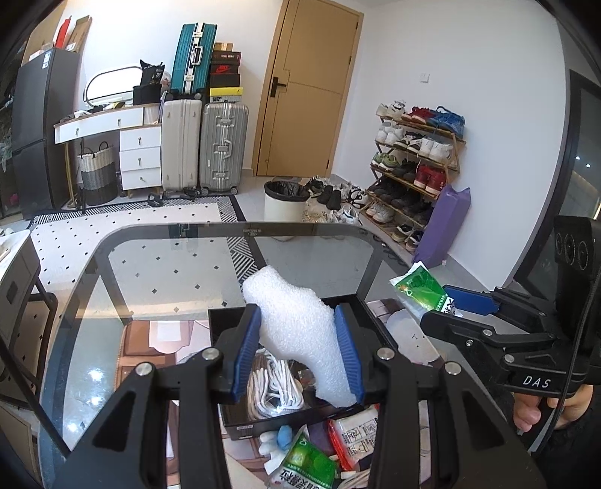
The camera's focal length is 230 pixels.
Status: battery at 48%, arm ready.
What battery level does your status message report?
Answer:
48%
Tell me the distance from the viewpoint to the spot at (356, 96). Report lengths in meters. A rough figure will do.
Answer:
~2.0 meters
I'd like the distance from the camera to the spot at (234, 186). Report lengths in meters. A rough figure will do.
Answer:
~1.8 meters
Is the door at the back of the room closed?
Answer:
Yes, it's closed
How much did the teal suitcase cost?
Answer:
I can't tell the suitcase's price from a photo.
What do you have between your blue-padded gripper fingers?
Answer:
A white foam-like piece
